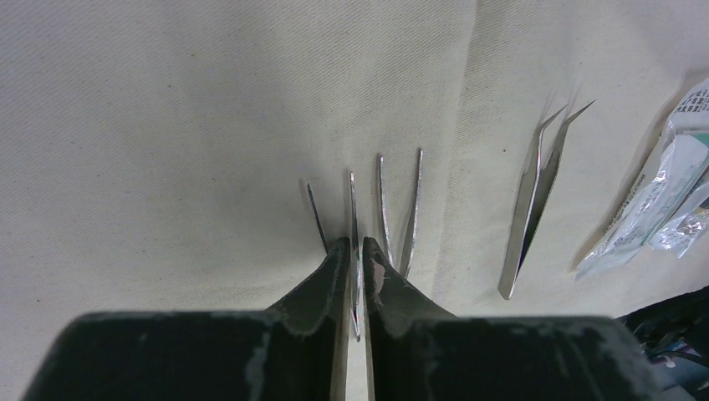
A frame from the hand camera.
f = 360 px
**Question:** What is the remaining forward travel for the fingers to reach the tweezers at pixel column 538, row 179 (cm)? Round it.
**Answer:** 3 cm

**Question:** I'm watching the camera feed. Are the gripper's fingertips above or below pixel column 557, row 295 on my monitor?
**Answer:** Above

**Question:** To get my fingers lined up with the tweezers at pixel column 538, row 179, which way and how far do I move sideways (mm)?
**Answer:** Right: 81 mm

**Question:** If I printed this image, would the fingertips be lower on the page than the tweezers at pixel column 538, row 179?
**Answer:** Yes

